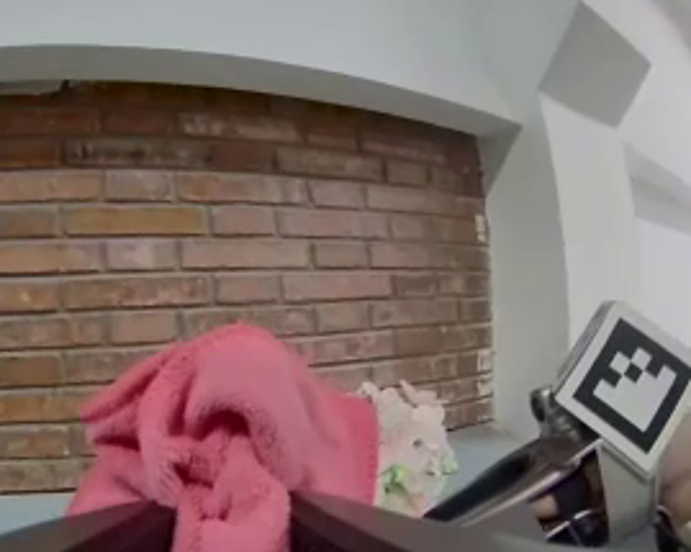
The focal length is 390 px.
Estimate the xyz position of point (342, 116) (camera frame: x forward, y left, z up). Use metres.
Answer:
(0.766, -0.006, 0.313)

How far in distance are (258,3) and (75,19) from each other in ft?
0.906

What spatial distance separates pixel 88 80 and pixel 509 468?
738 mm

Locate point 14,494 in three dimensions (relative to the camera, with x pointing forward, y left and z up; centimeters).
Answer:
(38.3, 47.7, -34.1)

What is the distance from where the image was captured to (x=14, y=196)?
0.432 meters

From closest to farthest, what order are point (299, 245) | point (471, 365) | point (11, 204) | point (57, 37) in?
point (57, 37) → point (11, 204) → point (299, 245) → point (471, 365)

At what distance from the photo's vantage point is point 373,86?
0.663 metres

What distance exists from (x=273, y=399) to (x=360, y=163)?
2.395ft

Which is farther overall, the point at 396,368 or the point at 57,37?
the point at 396,368

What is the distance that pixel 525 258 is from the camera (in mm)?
883

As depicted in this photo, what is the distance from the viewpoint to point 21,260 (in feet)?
1.418

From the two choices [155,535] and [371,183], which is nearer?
[155,535]

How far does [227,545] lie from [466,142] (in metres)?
1.013

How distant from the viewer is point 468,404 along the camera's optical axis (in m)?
0.890

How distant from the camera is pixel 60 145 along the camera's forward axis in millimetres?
477

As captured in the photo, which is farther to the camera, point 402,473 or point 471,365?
point 471,365

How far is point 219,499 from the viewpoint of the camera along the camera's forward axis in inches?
3.15

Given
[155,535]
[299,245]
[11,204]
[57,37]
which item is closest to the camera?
[155,535]

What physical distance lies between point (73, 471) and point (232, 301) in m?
0.380

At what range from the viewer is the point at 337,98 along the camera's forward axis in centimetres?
69.1

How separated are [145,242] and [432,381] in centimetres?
63.4

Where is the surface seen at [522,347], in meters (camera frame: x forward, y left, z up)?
(0.879, -0.397, -0.150)

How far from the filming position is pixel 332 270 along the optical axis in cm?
72.0
